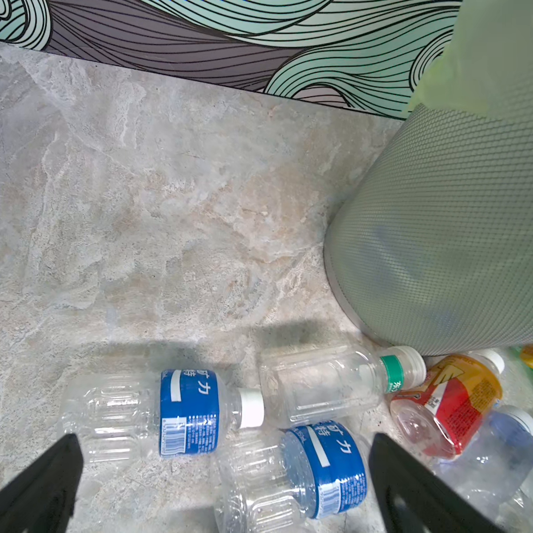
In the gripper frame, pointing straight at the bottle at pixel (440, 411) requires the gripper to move down.
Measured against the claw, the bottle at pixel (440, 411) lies right.
